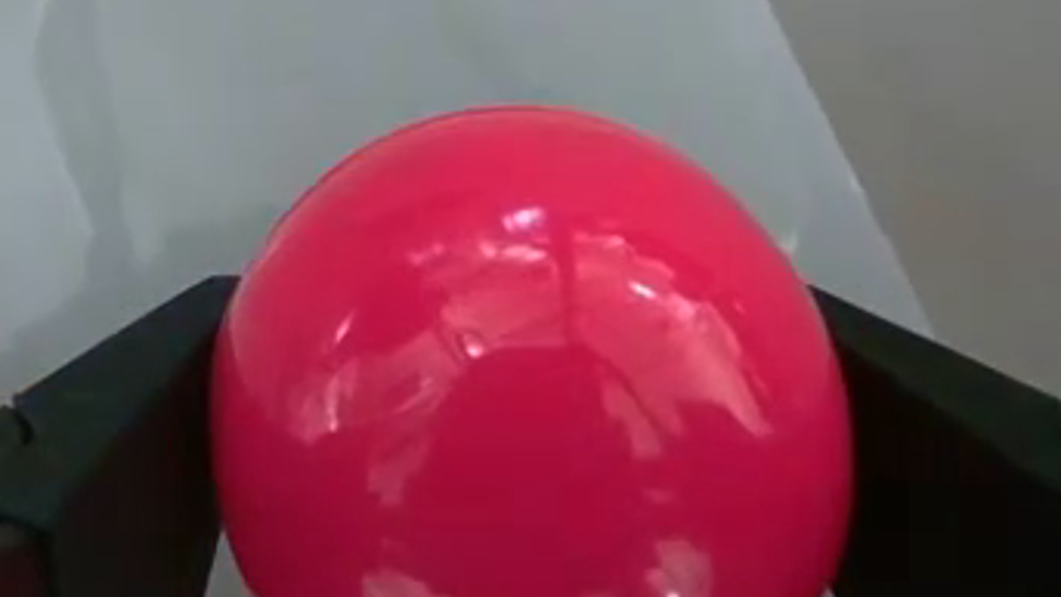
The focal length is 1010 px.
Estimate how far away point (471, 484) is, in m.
0.074
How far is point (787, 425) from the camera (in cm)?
7.6
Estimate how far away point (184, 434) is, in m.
0.083
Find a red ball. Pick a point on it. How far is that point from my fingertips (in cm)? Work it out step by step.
Where the fingertips would meet: at (515, 333), depth ≈ 11.0 cm
Red ball: at (533, 459), depth ≈ 7.3 cm
Forward = object depth - fingertip depth = 7.3 - 11.0 = -3.7 cm
Right of the fingertips ≈ -0.2 cm
Down from the fingertips ≈ 0.3 cm
Distance = √(forward² + right² + down²) = √((-3.7)² + (-0.2)² + 0.3²) = 3.7 cm
